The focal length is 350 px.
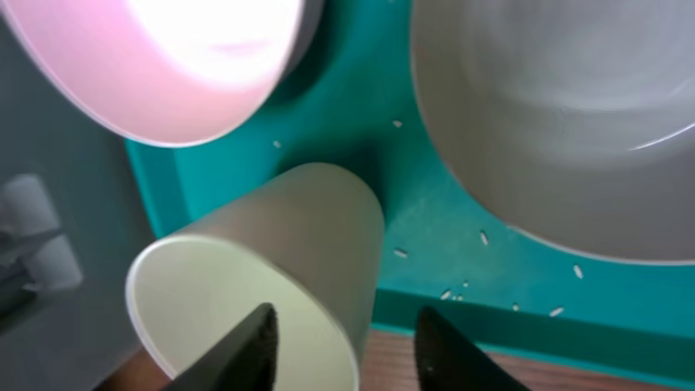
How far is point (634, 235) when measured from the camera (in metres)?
0.102

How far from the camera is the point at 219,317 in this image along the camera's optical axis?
0.436 ft

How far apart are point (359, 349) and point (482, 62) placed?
0.106 m

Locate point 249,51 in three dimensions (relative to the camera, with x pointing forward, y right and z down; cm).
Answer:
(15.1, -4.1, -6.1)

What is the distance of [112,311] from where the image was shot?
18.2cm

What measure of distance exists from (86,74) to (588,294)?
22.8cm

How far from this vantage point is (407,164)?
15.4cm

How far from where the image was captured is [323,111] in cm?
15.5

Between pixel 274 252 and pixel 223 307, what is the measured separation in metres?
0.056

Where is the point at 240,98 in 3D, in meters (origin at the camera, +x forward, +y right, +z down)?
(0.140, -0.041, -0.038)

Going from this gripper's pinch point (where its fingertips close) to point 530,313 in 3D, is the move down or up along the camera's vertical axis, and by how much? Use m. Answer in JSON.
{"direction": "down", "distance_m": 0.022}

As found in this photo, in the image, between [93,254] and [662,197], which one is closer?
[662,197]

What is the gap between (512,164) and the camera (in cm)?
12.3

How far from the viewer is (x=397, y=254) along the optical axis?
0.578ft

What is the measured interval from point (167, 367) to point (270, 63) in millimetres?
122

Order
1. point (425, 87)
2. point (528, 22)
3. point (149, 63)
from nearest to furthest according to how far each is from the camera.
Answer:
point (425, 87) < point (528, 22) < point (149, 63)

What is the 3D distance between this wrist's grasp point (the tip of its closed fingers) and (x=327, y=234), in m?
0.030

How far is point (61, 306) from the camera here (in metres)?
0.159

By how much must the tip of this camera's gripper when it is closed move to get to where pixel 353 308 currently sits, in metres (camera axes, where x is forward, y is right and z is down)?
(0.009, 0.003, -0.001)

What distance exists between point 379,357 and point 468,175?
155mm

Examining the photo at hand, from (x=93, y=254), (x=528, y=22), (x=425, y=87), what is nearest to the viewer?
(x=425, y=87)

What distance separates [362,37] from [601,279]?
0.144 m

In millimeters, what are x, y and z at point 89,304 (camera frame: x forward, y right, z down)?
(171, -125, 54)

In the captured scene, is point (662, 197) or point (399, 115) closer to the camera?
point (662, 197)

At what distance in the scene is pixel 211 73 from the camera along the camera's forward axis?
15.5cm

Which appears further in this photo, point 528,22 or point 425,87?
point 528,22

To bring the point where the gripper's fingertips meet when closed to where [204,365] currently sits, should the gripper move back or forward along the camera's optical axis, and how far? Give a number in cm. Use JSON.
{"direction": "back", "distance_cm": 3.3}
